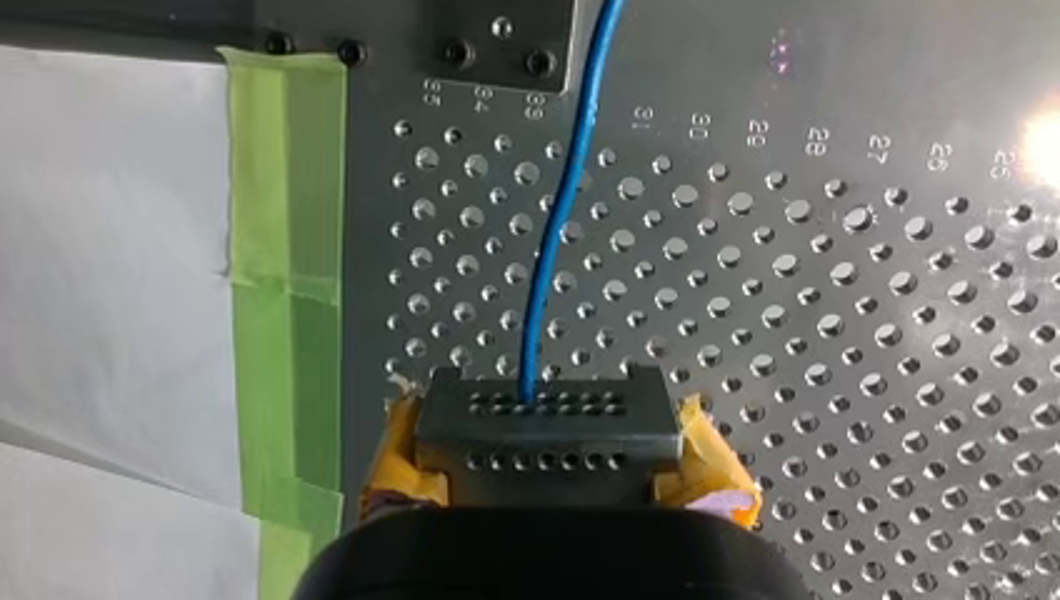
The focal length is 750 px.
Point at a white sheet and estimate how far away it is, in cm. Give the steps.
Pixel: (116, 303)
Endpoints: (119, 468), (120, 58)
Apparent size = √((120 - 119)² + (468 - 58)²) = 410 px
Real size ≈ 19.8 cm
Distance = focal length × real size / apparent size = 750 × 19.8 / 410 = 36.2 cm
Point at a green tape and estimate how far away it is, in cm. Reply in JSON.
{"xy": [286, 91], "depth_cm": 29.6}
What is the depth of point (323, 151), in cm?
30.0
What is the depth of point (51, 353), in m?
0.37
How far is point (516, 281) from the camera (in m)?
0.30
